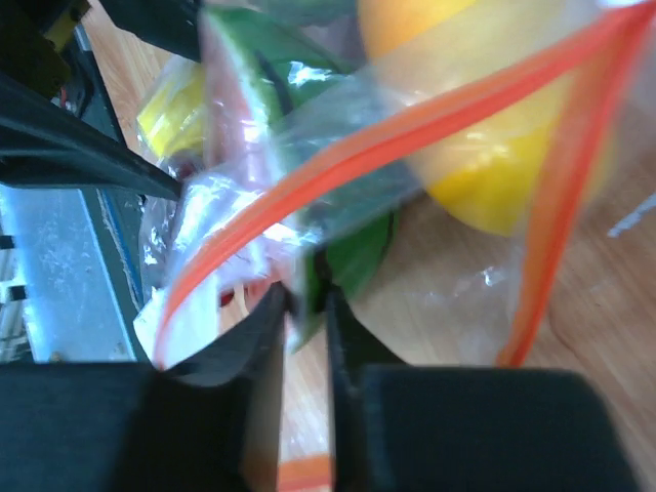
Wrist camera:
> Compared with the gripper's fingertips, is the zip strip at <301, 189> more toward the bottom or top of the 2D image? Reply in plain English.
The zip strip at <301, 189> is nearer the top of the 2D image than the gripper's fingertips.
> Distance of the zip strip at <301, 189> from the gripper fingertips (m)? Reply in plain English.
Straight-line range from the fingertips to the zip strip at <301, 189>: 0.054 m.
